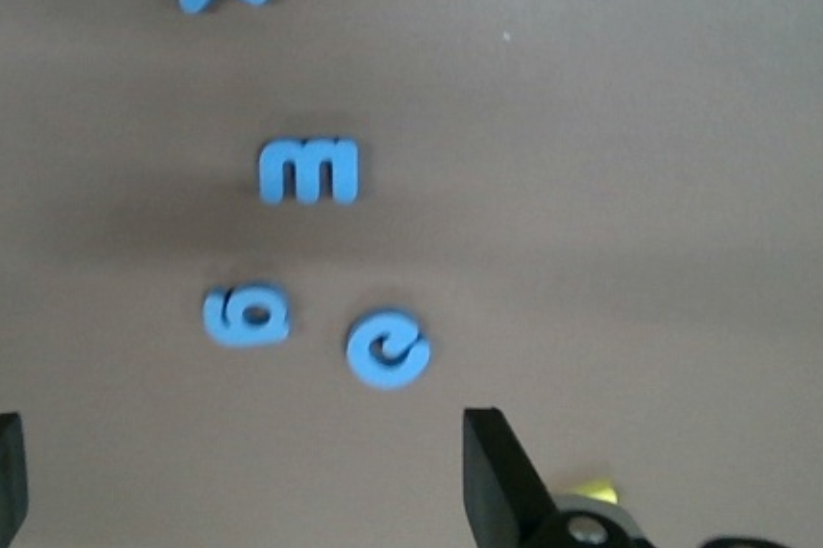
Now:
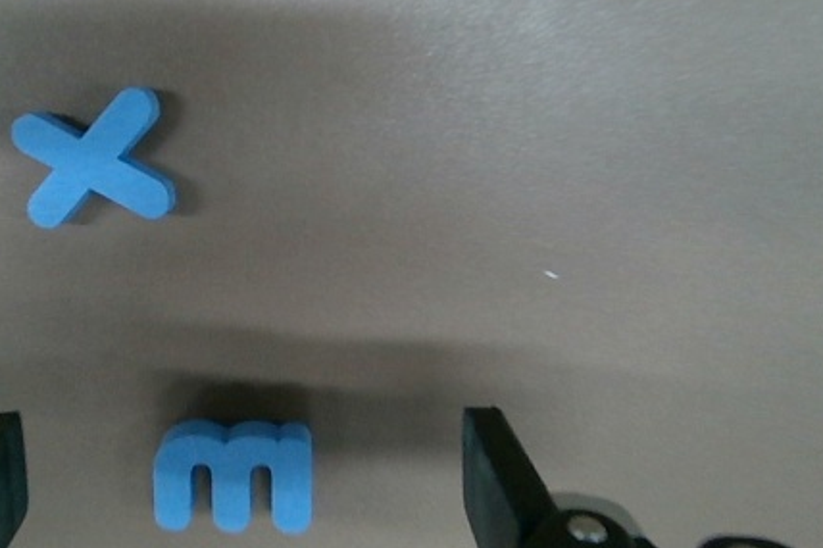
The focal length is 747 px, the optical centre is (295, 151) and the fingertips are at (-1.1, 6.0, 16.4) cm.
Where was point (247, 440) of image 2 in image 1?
[316, 142]
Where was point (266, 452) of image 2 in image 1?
[328, 149]
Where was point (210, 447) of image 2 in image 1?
[293, 148]
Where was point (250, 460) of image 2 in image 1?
[319, 155]
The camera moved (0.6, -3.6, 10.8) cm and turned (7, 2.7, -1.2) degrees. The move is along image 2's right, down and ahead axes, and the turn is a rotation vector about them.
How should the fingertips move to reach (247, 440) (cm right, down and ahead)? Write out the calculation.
Same point in image 1: (316, 142)
Lens distortion: small
Without the rotation = (316, 142) rotated by (-7, -2.7, 1.2) degrees = (280, 234)
Parallax in y = 234 - 440 = -206 px
Pixels from centre = 234 - 151 = 83 px
Depth = (focal length * move down - pixels from centre * move ahead) / parallax = (747 * (-3.6) - 83 * 10.8) / (-206) = (-2689.2 - 896.4) / (-206) = -3585.6 / (-206) = 17.4 cm
Right of the camera = (x - centre x) * depth / focal length = (247 - 295) * 17.4 / 747 = -1.1 cm
Down from the camera = (y - centre y) * depth / focal length = (440 - 151) * 17.4 / 747 = 6.7 cm
From the fingertips = (right, down, depth) - fingertips = (-1.1, 6.7, 17.4) - (-1.1, 6.0, 16.4) = (0.0, 0.7, 1.0) cm
Would the fingertips close on that exact spot? maybe
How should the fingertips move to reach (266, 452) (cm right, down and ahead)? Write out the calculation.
Same point in image 1: (328, 149)
Lens distortion: small
Without the rotation = (328, 149) rotated by (-7, -2.7, 1.2) degrees = (292, 241)
Parallax in y = 241 - 452 = -211 px
Pixels from centre = 241 - 151 = 90 px
Depth = (focal length * move down - pixels from centre * move ahead) / parallax = (747 * (-3.6) - 90 * 10.8) / (-211) = (-2689.2 - 972) / (-211) = -3661.2 / (-211) = 17.4 cm
Right of the camera = (x - centre x) * depth / focal length = (266 - 295) * 17.4 / 747 = -0.7 cm
Down from the camera = (y - centre y) * depth / focal length = (452 - 151) * 17.4 / 747 = 7.0 cm
From the fingertips = (right, down, depth) - fingertips = (-0.7, 7.0, 17.4) - (-1.1, 6.0, 16.4) = (0.4, 1.0, 1.0) cm
Would the fingertips close on that exact spot? maybe
